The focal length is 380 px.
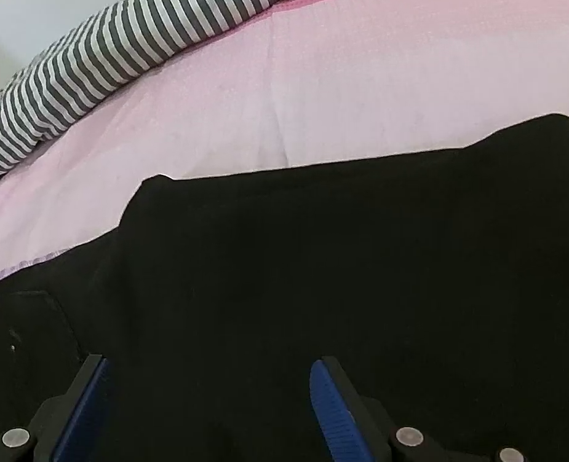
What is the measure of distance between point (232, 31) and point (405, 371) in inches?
14.84

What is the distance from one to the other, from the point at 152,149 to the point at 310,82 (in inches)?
5.88

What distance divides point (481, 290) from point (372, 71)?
0.588 ft

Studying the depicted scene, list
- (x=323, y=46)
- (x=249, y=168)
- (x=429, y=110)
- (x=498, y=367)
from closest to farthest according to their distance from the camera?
1. (x=498, y=367)
2. (x=429, y=110)
3. (x=249, y=168)
4. (x=323, y=46)

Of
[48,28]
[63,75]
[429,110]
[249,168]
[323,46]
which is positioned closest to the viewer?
[429,110]

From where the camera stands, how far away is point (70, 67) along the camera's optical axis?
364 mm

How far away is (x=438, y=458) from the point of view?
6.7cm

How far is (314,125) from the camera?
25.0cm

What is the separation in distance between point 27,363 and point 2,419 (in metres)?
0.052

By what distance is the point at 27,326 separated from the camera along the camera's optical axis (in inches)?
8.79

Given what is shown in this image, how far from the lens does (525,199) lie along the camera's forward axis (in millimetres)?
148

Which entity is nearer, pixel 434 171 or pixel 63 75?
pixel 434 171

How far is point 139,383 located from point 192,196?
11.4cm

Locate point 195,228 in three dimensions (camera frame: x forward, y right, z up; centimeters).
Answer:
(20.5, -4.9, 0.1)

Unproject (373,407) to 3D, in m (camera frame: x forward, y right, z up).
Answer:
(0.089, 0.025, -0.044)

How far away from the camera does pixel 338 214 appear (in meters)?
0.186

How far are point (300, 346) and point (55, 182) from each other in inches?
14.06

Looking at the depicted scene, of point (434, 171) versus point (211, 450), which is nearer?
point (211, 450)

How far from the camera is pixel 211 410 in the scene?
16.1 cm

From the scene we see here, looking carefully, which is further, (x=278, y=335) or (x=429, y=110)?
(x=429, y=110)

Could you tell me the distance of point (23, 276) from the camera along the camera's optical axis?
9.88 inches

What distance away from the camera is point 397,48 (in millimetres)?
259

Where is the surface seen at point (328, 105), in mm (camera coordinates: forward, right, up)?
(254, 33, 87)
